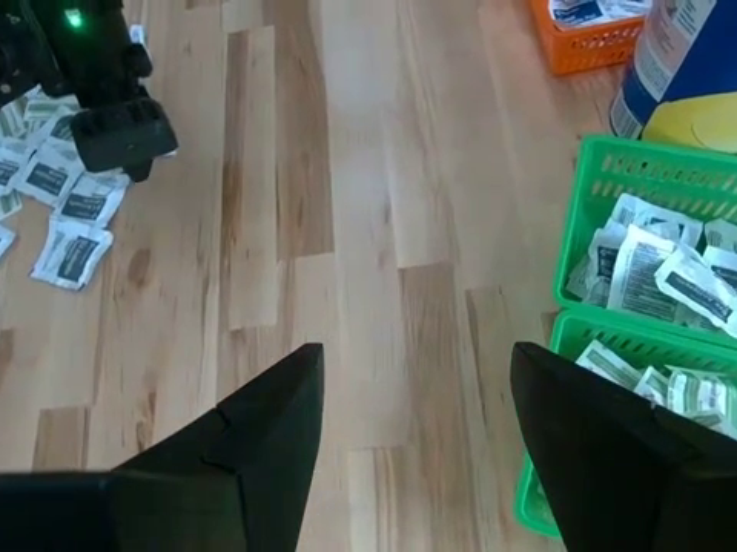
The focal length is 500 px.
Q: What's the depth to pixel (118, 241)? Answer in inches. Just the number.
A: 16
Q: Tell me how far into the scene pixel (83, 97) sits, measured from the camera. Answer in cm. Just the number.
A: 33
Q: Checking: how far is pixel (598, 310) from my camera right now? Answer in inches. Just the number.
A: 10
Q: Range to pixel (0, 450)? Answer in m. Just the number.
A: 0.35
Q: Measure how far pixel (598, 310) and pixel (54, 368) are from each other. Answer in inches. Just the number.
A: 15
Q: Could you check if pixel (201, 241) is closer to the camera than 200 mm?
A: nope
